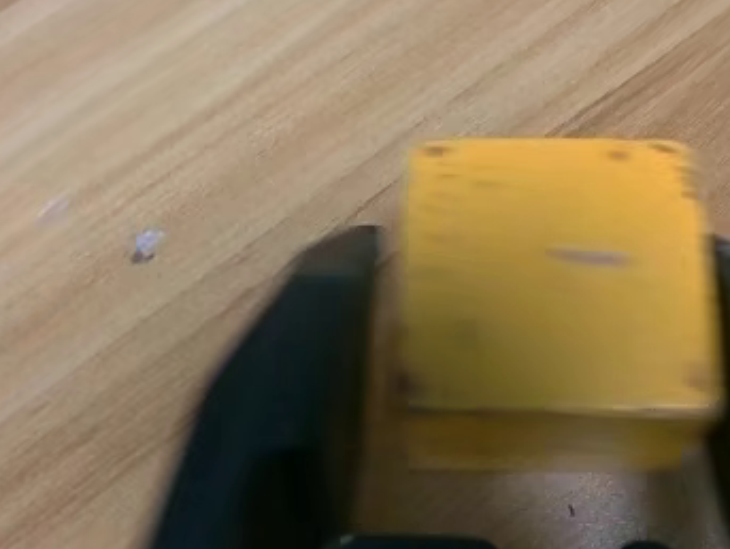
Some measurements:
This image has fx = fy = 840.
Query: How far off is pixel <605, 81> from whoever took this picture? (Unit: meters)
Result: 0.155
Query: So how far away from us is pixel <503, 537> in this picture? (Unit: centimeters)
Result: 12.5
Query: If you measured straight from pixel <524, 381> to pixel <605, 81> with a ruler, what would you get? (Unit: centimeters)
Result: 7.8
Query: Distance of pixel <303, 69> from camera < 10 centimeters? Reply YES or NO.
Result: NO.
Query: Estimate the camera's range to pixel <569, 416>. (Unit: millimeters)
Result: 101
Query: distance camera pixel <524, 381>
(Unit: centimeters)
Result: 10.2
